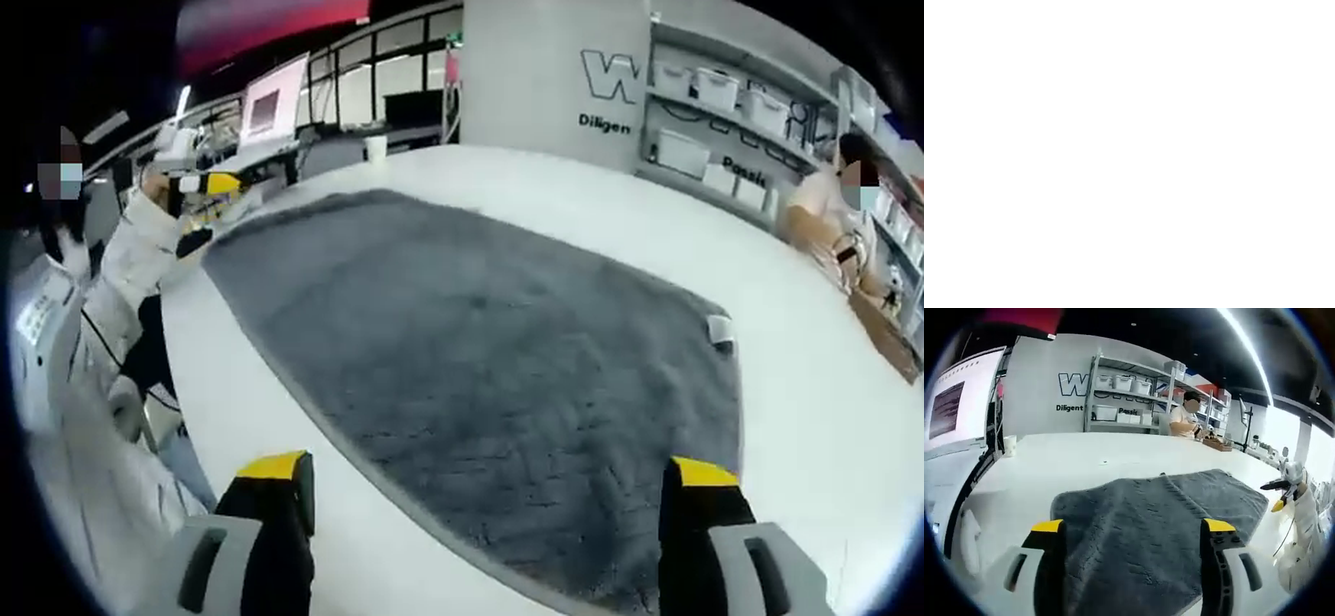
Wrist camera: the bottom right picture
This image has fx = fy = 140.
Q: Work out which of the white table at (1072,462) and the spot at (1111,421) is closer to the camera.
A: The closer one is the white table at (1072,462).
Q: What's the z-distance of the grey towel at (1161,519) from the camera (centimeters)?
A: 25.4 centimeters or so.
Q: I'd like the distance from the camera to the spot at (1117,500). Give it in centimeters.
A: Estimated at 29.4 centimeters.
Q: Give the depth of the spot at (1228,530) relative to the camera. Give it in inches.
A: I'd estimate 2.8 inches.
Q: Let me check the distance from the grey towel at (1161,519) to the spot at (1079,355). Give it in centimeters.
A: ~293.7 centimeters
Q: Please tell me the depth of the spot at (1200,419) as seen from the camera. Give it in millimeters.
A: 3377 millimeters or so.
